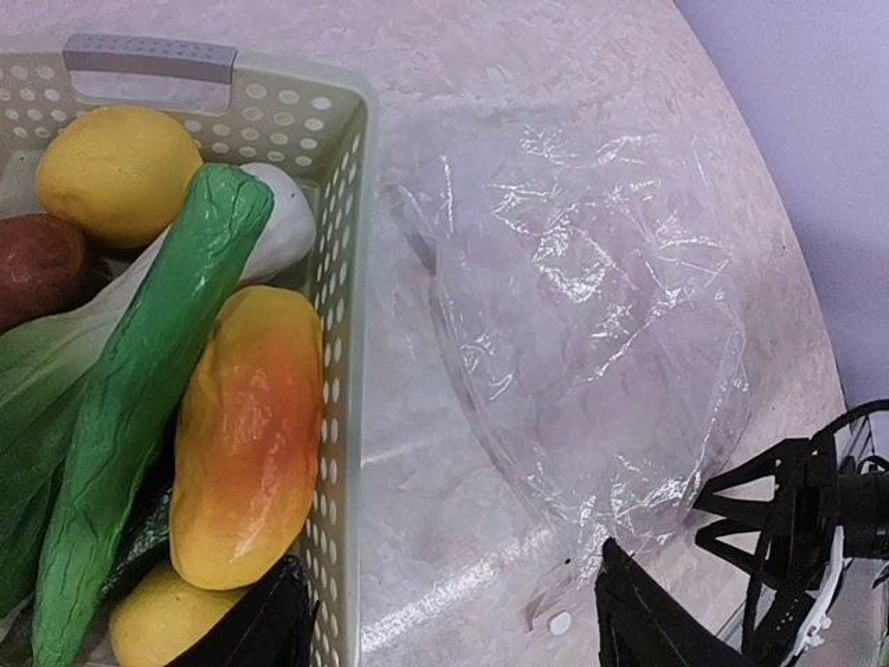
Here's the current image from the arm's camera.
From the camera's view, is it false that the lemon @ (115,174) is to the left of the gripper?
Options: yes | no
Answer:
no
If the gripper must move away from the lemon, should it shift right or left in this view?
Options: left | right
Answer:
right
